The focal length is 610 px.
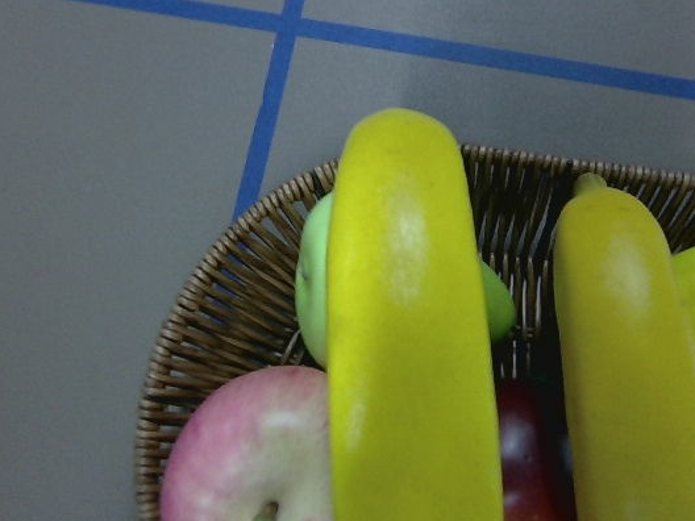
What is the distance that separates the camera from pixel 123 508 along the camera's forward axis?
0.284 m

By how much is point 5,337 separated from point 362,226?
24.1 cm

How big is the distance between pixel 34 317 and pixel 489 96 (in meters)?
0.251

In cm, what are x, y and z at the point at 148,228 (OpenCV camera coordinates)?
(-10.0, -1.6, 30.7)

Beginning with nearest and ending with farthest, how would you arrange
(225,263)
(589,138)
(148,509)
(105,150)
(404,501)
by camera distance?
1. (404,501)
2. (148,509)
3. (225,263)
4. (589,138)
5. (105,150)

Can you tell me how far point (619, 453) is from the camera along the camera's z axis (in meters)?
0.170

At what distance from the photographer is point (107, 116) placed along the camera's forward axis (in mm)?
320

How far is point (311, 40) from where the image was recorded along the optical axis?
1.042 feet

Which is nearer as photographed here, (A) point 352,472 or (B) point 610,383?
(A) point 352,472

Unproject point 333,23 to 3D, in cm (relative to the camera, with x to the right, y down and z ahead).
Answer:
(-0.7, -12.5, 31.9)

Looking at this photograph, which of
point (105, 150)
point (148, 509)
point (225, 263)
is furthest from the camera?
point (105, 150)

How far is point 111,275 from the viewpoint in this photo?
304 millimetres

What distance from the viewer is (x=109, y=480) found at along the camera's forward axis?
28.6cm

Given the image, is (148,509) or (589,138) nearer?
(148,509)

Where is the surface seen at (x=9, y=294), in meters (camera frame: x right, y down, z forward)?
(-0.168, 0.017, 0.307)

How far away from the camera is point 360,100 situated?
1.015 feet

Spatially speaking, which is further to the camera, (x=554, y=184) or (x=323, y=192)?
(x=323, y=192)

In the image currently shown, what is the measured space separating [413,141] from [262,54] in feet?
0.642

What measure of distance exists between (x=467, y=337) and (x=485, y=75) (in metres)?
0.212

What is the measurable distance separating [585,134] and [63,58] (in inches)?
10.85

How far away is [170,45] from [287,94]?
70mm

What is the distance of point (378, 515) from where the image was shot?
128mm

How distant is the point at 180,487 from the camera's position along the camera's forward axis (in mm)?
208
